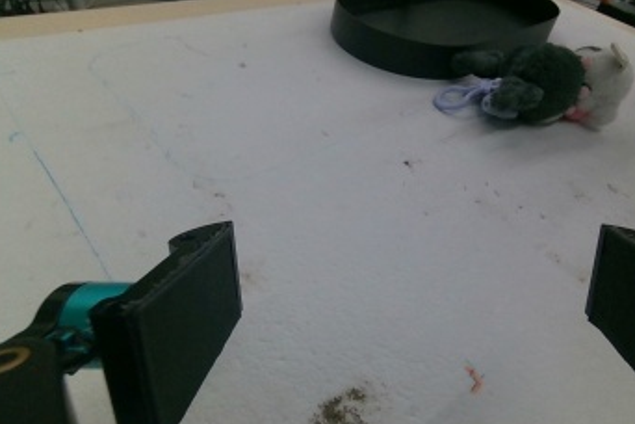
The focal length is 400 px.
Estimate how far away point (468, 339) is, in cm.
17.8
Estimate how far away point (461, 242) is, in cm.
22.1
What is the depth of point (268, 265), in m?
0.187
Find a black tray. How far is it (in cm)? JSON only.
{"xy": [413, 47], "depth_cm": 32.4}
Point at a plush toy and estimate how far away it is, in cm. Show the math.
Pixel: (606, 64)
Edges: (594, 129), (607, 48)
Apparent size = sqrt((607 - 594)^2 + (129 - 48)^2) = 82 px
Physical size ≈ 6.4 cm
Distance from the camera = focal length * physical size / apparent size = 400 * 6.4 / 82 = 31.2 cm
